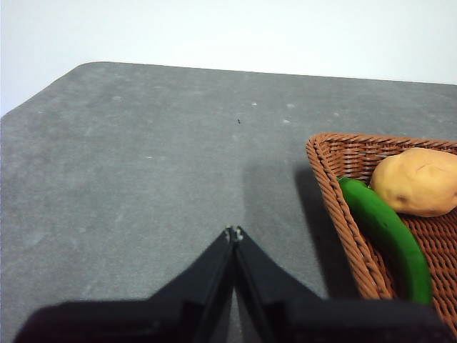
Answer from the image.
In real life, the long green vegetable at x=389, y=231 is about 5 inches long.
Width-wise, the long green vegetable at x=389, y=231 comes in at 1 inch.
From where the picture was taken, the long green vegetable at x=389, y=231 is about 10 inches away.
